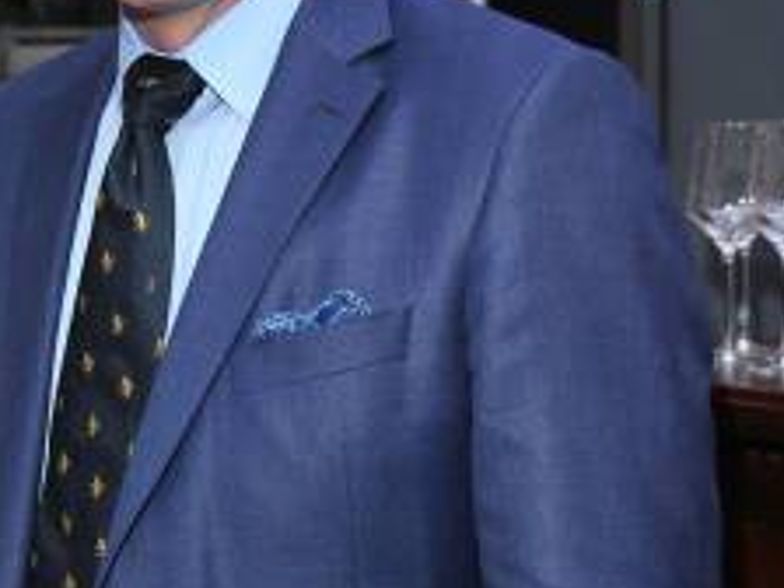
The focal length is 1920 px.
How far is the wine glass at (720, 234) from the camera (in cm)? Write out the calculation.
Opposite edges: (722, 121), (727, 378)
Real size ≈ 31.9 cm
Size in pixels = √((727 − 722)² + (378 − 121)²) = 257 px
Distance = focal length × real size ÷ size in pixels = 1920 × 31.9 ÷ 257 = 238.3 cm
